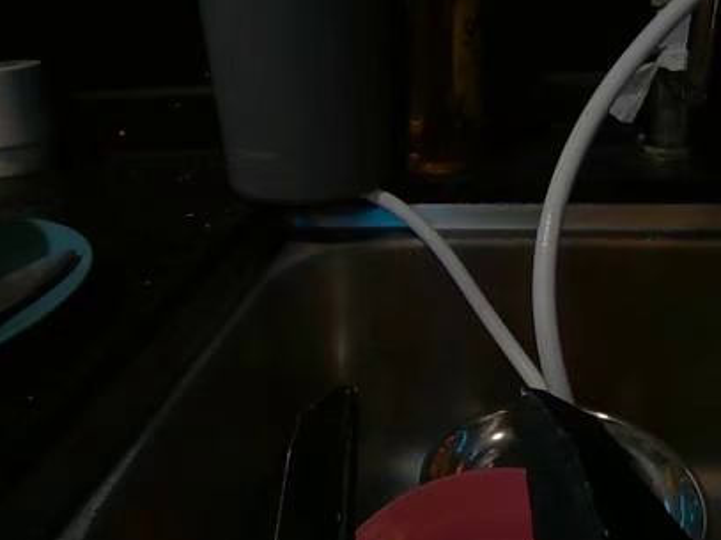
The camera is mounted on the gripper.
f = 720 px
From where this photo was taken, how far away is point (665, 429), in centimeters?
About 47.0 cm.

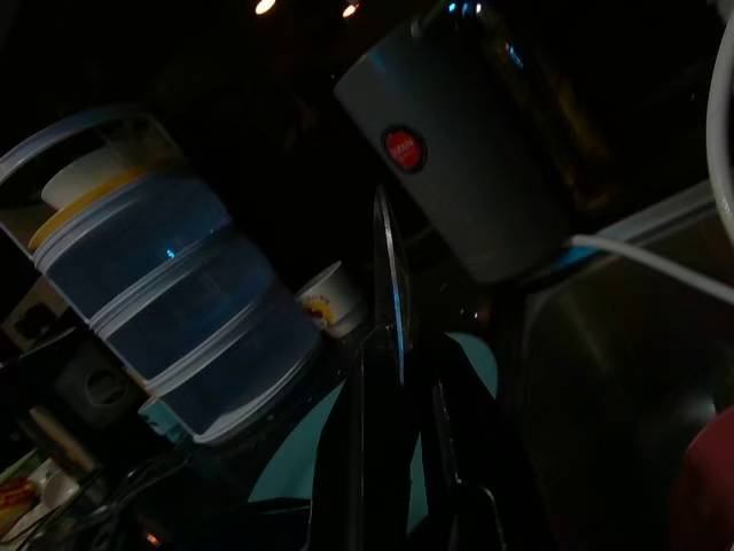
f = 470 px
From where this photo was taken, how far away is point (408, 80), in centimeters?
About 39.4 cm.

